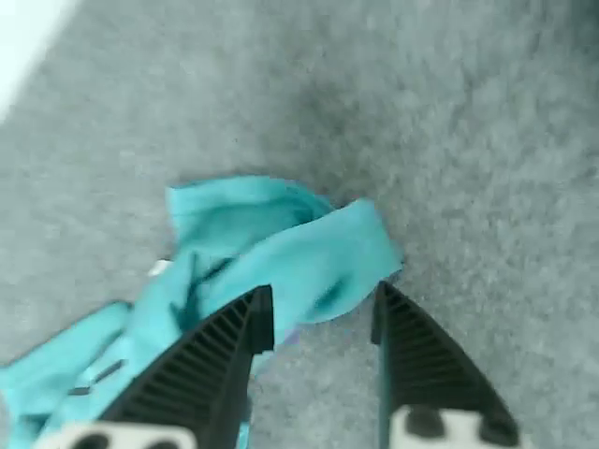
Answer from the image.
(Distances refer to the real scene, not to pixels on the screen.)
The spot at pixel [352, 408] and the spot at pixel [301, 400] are 0.03 metres apart.
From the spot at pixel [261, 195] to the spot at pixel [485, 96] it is 0.14 metres.
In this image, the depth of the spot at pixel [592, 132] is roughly 0.23 metres.
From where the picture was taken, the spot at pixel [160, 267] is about 0.28 metres away.
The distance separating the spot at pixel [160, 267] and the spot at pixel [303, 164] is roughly 0.11 metres.
